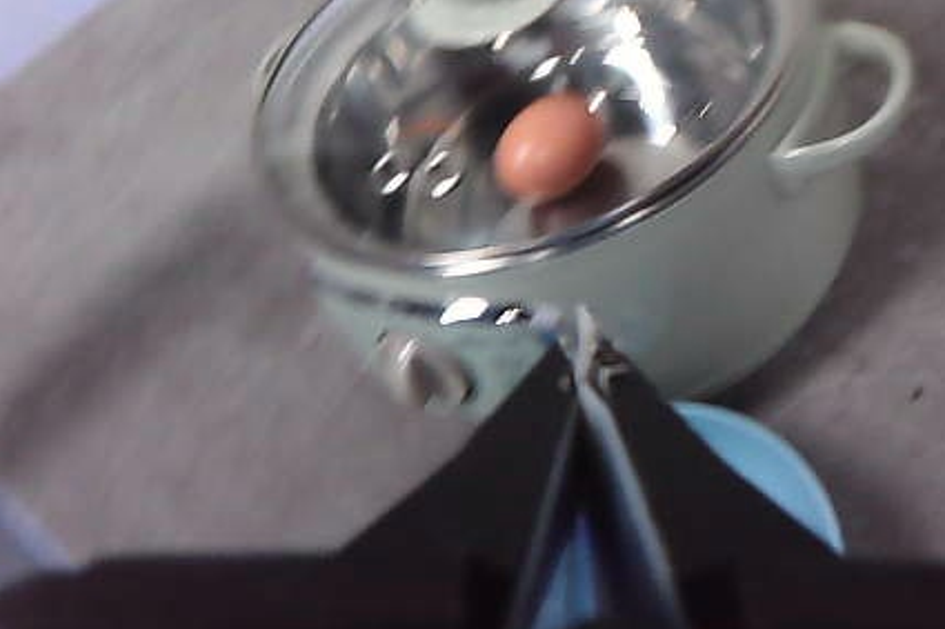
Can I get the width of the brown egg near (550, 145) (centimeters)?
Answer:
5.3 centimeters
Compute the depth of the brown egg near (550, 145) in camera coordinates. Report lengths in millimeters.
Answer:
445 millimeters
